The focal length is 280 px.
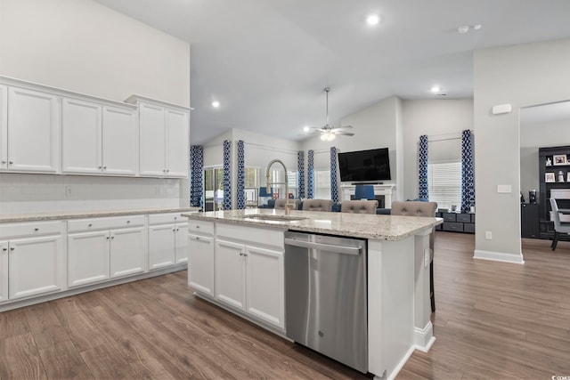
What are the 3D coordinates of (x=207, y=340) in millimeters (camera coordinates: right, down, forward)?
(-591, 1142, 2096)

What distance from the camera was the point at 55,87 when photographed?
10.2 feet

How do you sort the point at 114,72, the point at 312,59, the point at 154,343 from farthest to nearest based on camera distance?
the point at 312,59
the point at 114,72
the point at 154,343

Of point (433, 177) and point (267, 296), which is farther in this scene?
point (433, 177)

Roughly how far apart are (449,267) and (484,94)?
291 cm

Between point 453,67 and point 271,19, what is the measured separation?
12.6ft

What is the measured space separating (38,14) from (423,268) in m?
4.80

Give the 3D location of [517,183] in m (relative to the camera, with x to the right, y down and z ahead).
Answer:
(3.62, -0.10, 4.29)

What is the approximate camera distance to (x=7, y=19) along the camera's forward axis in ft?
9.82

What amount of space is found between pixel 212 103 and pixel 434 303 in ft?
21.6

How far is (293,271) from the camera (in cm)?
195

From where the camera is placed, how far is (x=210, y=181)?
34.7 feet

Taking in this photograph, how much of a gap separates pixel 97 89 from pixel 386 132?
7233 millimetres

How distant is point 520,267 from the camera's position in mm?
4023

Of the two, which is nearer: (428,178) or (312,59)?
(312,59)

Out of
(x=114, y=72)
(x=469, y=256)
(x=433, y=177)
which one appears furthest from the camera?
(x=433, y=177)

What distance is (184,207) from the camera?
4.09 meters

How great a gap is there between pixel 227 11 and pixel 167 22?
90 centimetres

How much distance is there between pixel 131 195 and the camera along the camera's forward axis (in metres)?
3.94

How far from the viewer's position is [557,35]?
395 cm

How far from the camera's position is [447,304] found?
108 inches

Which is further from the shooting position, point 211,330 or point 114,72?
point 114,72

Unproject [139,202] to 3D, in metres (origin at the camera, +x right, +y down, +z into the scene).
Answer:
(-2.12, 0.18, 4.02)
